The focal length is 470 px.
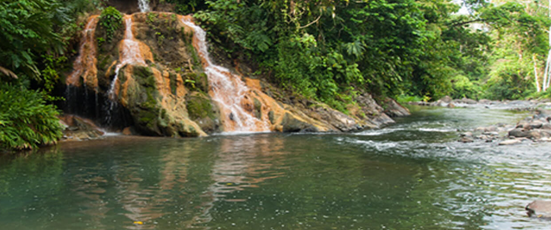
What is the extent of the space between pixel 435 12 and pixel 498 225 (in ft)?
61.3

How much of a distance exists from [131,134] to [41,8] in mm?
4124

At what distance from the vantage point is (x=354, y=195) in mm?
6424

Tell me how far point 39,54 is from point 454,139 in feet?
39.3

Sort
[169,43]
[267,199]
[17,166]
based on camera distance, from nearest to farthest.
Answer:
1. [267,199]
2. [17,166]
3. [169,43]

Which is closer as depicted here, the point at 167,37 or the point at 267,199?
the point at 267,199

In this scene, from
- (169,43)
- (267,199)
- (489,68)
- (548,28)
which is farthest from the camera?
(489,68)

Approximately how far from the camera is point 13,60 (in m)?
10.2

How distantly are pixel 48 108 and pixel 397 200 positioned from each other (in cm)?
814

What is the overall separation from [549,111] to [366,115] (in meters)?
13.4

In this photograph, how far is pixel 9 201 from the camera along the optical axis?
5.53m

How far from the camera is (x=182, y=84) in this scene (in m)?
14.6

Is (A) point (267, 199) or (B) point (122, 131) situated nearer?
(A) point (267, 199)

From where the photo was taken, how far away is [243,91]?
15774 mm

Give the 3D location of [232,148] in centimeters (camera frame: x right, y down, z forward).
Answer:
(-101, 77, 1082)

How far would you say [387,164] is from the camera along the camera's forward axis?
9.06 meters

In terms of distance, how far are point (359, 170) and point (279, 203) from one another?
2906 mm

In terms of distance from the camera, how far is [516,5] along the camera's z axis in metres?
24.3

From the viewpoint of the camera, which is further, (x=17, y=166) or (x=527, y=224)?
(x=17, y=166)

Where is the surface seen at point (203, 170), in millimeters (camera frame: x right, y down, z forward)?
(-1231, 942, 7928)

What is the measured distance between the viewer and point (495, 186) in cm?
724

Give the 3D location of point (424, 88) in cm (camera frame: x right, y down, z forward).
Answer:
(743, -136, 2479)

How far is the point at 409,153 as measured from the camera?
1057cm
